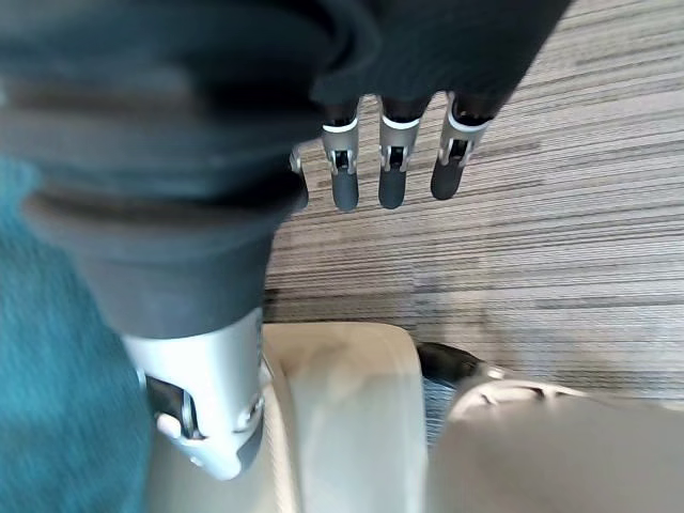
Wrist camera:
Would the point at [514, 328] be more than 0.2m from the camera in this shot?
yep

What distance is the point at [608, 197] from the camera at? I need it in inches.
21.1in

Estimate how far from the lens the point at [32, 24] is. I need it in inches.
1.5in

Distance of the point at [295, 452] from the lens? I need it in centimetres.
20.2cm

